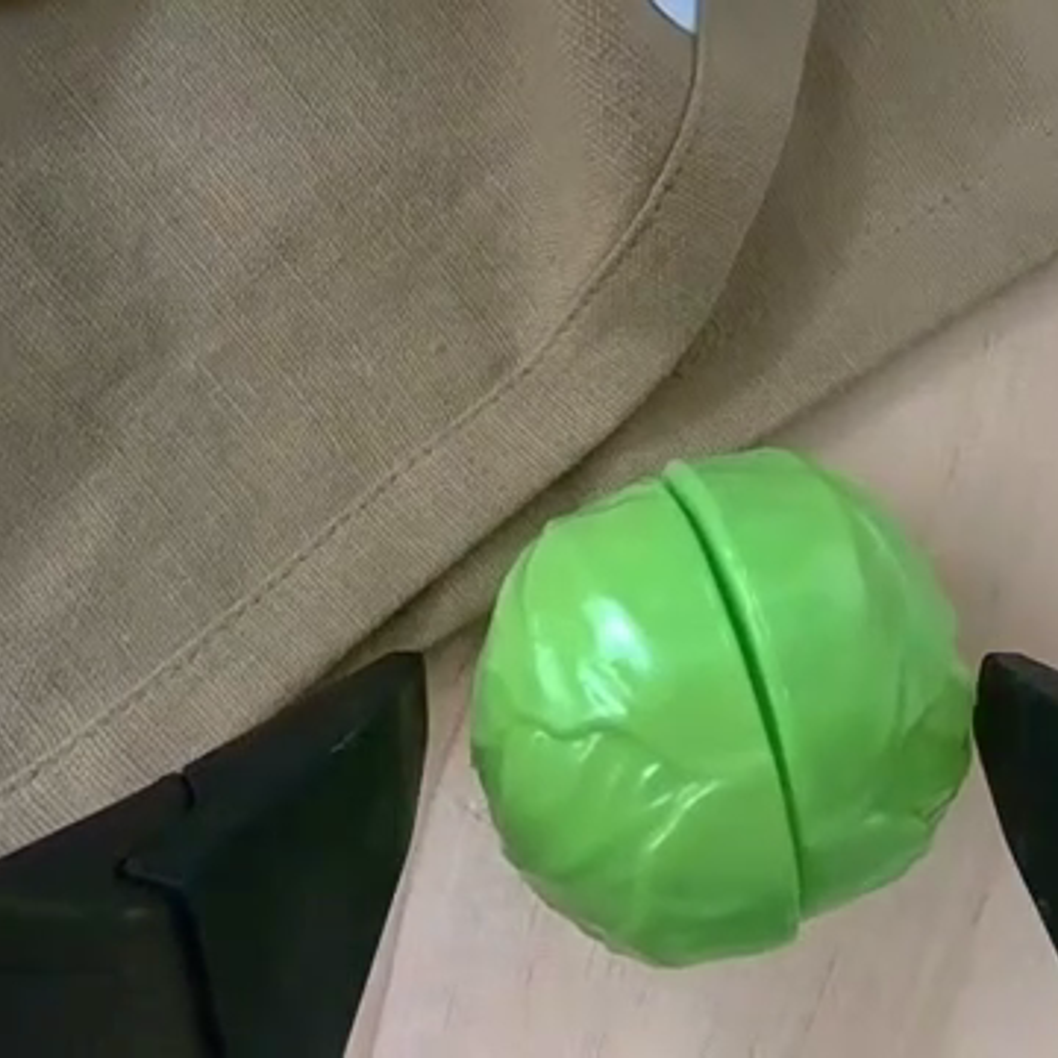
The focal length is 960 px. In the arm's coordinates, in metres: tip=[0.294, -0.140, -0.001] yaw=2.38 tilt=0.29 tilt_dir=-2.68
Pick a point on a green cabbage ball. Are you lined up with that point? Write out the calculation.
Green cabbage ball: at (724, 706)
Where the gripper would land: (723, 703)
Offset right in the picture ≈ -0.003 m
Offset up in the picture ≈ 0.005 m
Picture right, in the arm's axes = (cos(yaw), sin(yaw)) = (cos(2.38), sin(2.38)) = (-0.724, 0.690)
Picture up, in the arm's axes = (-sin(yaw), cos(yaw)) = (-0.690, -0.724)
Move = offset right × picture right + offset up × picture up = -0.003 × (-0.724, 0.690) + 0.005 × (-0.690, -0.724) = (-0.001, -0.006) m
Target = tip + move = (0.294, -0.140) + (-0.001, -0.006) = (0.293, -0.146) m
Distance to move = √((-0.001)² + (-0.006)²) = 0.006 m
Lined up (within 0.02 m)? 0.006 < 0.02, so yes
